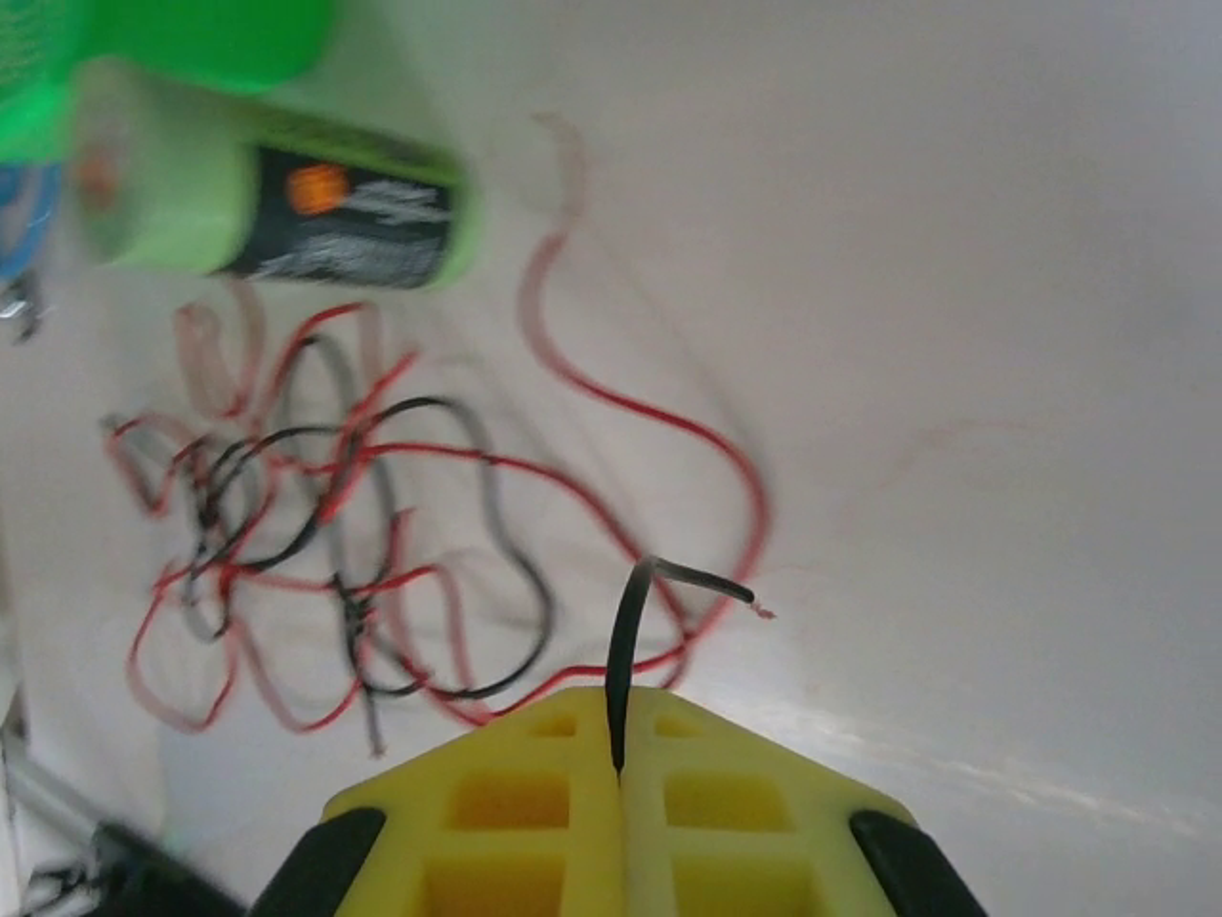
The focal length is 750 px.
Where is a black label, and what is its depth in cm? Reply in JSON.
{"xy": [333, 220], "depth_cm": 21.0}
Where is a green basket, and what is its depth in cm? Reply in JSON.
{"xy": [235, 46], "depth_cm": 26.0}
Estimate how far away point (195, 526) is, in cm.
39.8
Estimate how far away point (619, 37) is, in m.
0.215
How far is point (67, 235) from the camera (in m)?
0.453
